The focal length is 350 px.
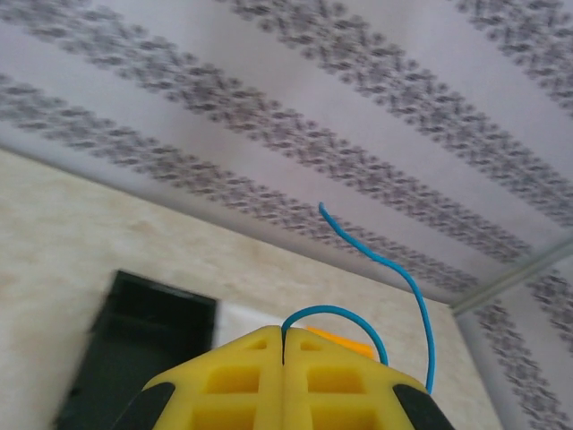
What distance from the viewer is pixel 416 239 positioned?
2.275ft

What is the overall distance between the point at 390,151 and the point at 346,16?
21.1 cm

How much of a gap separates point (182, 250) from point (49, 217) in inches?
6.91

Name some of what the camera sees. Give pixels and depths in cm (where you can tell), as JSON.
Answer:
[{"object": "blue wire", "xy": [414, 289]}, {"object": "striped wall", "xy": [376, 107], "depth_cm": 48.0}]

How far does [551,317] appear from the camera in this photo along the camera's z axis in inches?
27.65

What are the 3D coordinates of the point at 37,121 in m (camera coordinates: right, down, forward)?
(-0.317, -0.126, 0.453)

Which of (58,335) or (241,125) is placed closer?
(58,335)

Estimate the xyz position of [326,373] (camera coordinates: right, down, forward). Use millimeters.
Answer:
(10, 32, 73)

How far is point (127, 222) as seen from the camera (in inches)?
19.82

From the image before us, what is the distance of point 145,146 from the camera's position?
0.495 m

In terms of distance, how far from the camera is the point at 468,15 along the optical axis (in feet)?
1.322

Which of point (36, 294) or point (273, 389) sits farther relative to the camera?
point (36, 294)

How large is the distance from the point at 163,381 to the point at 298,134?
1.518ft

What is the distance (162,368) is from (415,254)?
0.539 metres

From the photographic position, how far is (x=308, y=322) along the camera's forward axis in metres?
0.578

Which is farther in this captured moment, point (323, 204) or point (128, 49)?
point (323, 204)

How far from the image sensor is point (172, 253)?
513 mm

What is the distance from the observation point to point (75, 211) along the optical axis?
46.8 centimetres
